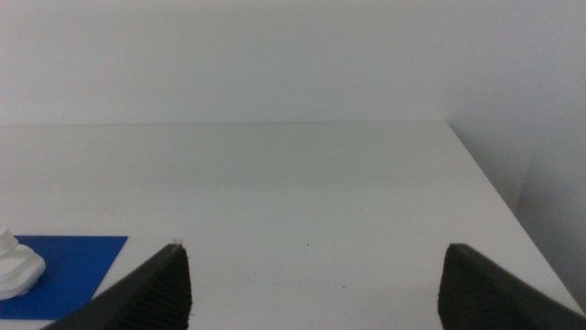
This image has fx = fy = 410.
[request] Along the direction of approach, how far does the shoe at x=16, y=269 lie ahead of the tips? Give it in m.
[reply] 0.178 meters
[request] How far must the arm move sideways so the gripper is aligned with the shoe at x=16, y=269? Give it in m.
[reply] 0.225 meters to the left
